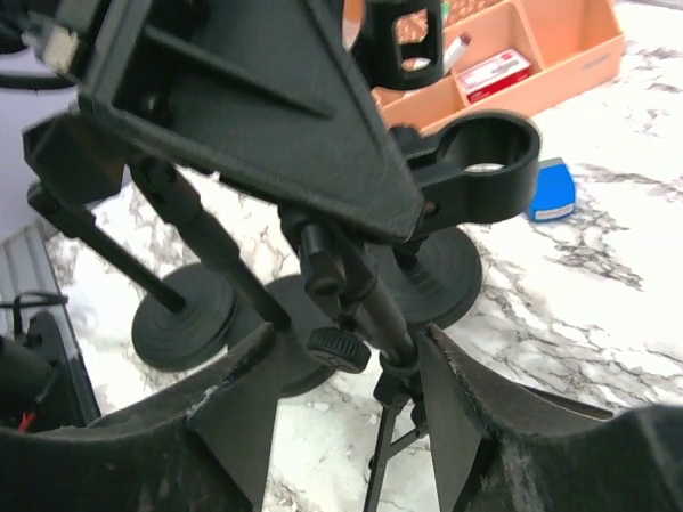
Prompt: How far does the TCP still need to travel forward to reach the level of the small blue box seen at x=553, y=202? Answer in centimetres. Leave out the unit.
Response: 19.4

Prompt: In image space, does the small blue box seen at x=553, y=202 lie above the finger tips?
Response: yes

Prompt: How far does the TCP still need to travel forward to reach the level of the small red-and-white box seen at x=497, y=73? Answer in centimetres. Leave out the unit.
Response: 35.0

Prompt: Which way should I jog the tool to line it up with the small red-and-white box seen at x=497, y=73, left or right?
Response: right

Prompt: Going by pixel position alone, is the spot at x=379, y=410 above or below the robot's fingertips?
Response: below

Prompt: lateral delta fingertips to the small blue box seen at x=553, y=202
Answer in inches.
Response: right by 6.1

